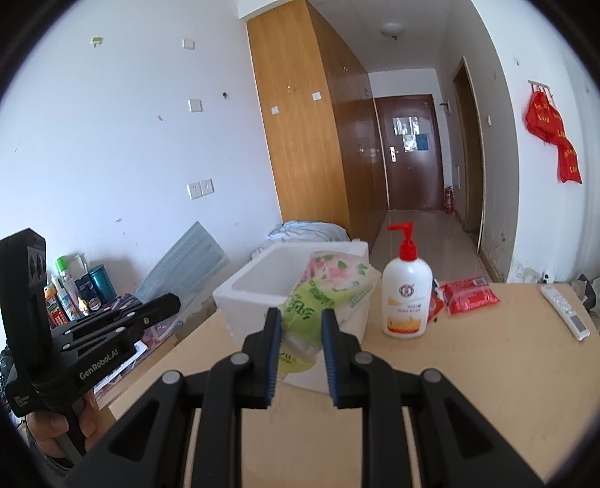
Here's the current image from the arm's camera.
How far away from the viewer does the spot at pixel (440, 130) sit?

approximately 2.869 meters

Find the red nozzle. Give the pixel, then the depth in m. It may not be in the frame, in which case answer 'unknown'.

(407, 251), 0.301 meters

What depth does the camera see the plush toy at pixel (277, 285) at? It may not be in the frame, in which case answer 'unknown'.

unknown

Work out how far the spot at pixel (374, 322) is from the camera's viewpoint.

approximately 0.412 meters

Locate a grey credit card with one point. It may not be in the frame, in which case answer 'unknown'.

unknown

